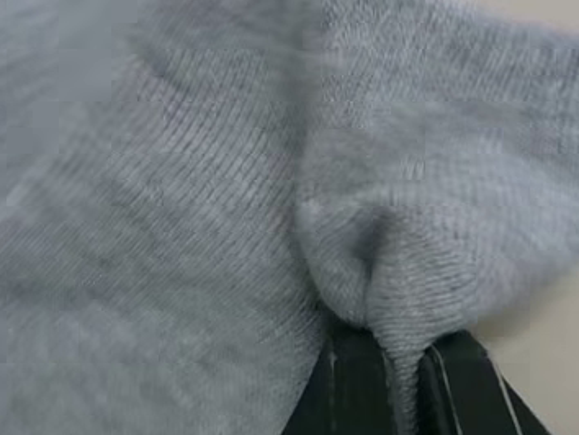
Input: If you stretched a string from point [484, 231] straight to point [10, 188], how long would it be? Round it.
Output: 0.07 m
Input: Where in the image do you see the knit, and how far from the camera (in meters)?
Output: [125, 318], 0.09 m
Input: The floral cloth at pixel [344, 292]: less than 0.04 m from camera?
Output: No floral cloth in this image
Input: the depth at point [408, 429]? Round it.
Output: 0.07 m
